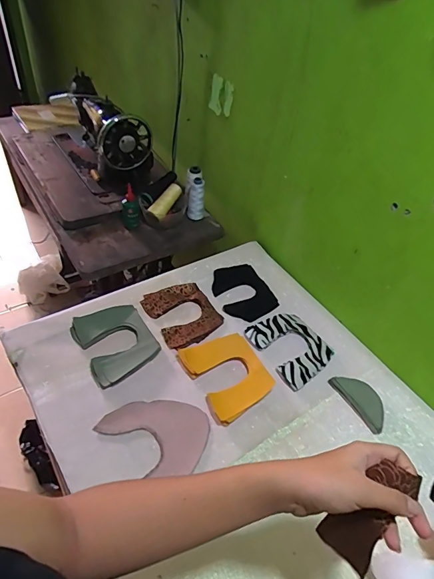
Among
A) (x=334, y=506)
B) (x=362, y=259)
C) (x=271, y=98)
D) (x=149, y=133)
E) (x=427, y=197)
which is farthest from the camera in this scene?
(x=149, y=133)

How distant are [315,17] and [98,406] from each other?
0.76m

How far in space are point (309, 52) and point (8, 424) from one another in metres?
1.44

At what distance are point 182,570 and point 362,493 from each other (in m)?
0.33

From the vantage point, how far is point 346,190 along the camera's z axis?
0.73m

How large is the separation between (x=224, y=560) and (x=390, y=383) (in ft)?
1.45

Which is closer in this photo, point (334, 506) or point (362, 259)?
point (334, 506)

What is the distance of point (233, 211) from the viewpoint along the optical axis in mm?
1100

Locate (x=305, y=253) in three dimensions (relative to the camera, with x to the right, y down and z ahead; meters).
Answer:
(0.203, -0.082, 0.893)

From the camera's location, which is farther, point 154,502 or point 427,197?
point 427,197

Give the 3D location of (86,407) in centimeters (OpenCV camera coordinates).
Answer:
(-22.1, 19.9, 65.5)

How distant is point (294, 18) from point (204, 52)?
329mm

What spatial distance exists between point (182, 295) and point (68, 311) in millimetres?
233

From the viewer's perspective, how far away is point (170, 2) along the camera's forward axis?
1021mm

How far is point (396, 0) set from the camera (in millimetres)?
542

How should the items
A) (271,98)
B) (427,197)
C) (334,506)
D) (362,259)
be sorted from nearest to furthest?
(334,506) < (427,197) < (362,259) < (271,98)

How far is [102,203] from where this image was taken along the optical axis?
3.493 feet

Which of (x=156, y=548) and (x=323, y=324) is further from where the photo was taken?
(x=323, y=324)

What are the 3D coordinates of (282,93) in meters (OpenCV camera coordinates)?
(0.136, -0.407, 0.806)

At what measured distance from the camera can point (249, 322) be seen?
0.82 meters

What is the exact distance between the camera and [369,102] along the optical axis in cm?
65.3

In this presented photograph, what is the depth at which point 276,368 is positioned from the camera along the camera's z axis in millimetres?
733

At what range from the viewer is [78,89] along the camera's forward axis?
1120 mm
